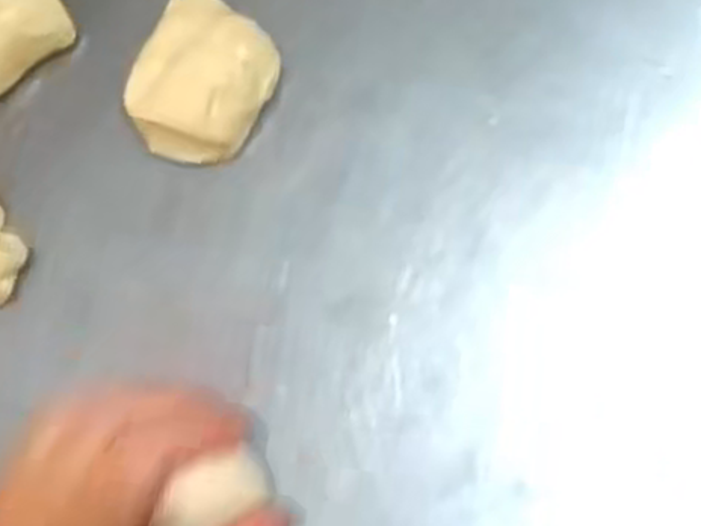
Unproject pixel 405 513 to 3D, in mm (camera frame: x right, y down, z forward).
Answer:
(22, 98, 491)

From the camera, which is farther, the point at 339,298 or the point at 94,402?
the point at 339,298

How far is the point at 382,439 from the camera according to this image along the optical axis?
0.494 metres

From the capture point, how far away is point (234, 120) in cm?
50.7

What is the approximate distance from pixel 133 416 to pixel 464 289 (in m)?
0.140

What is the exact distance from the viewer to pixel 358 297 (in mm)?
506

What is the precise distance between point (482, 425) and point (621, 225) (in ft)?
0.333

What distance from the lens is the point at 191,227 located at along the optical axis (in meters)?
0.517

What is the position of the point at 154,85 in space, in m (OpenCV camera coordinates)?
(-0.080, -0.073, 0.503)

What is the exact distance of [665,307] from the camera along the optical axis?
0.501 metres

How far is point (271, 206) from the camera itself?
1.691 feet

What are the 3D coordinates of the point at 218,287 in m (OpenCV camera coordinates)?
(-0.054, 0.010, 0.511)

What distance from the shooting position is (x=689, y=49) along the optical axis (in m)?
0.516

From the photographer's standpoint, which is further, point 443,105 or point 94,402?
point 443,105

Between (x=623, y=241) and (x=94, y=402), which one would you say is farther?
(x=623, y=241)

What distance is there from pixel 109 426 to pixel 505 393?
15.6cm

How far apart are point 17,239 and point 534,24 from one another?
238 mm

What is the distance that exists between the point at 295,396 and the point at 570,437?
0.113 meters

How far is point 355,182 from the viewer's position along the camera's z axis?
20.24 inches

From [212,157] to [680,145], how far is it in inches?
7.86

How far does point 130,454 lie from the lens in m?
0.449
